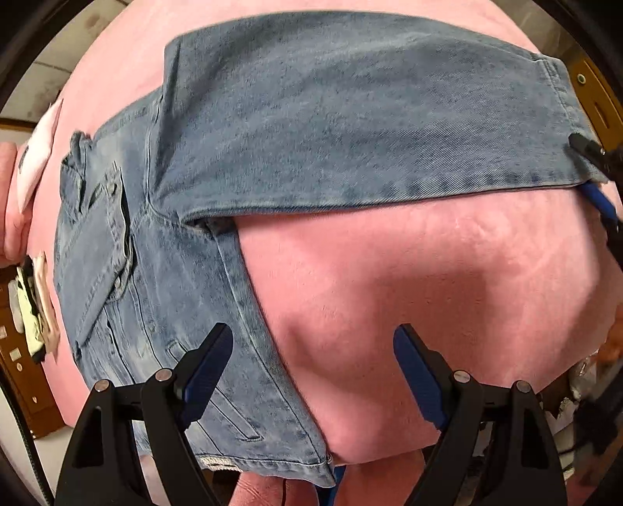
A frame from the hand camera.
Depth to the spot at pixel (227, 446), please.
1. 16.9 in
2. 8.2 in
2

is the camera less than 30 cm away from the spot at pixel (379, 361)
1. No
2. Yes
2

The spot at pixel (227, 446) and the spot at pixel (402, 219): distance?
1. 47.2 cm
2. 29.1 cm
2

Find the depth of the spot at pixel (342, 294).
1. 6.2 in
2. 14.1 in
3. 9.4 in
1

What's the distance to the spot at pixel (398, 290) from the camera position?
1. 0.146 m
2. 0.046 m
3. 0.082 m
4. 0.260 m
1

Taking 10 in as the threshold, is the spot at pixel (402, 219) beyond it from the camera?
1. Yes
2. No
2

